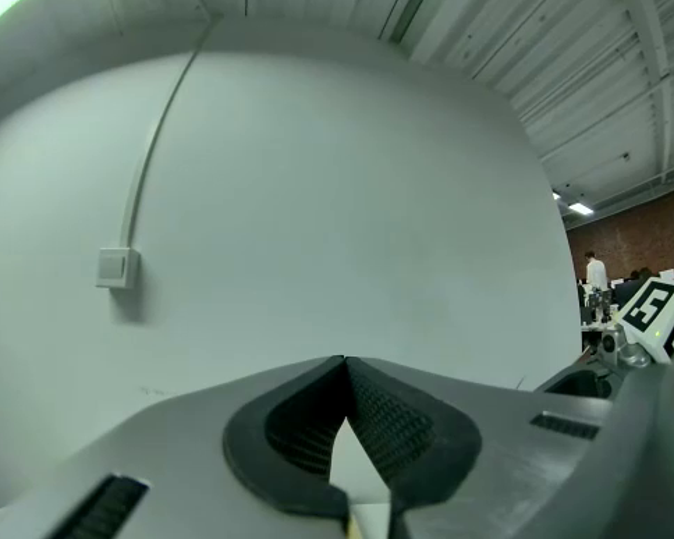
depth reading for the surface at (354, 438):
17.0 in
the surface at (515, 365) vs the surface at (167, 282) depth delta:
8.6 in
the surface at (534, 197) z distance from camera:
33.3 in
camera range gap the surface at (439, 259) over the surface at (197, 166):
5.4 in
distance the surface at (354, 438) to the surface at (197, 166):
30.2 in
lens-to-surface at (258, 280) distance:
17.6 in
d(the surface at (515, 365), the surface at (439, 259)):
21.4 in
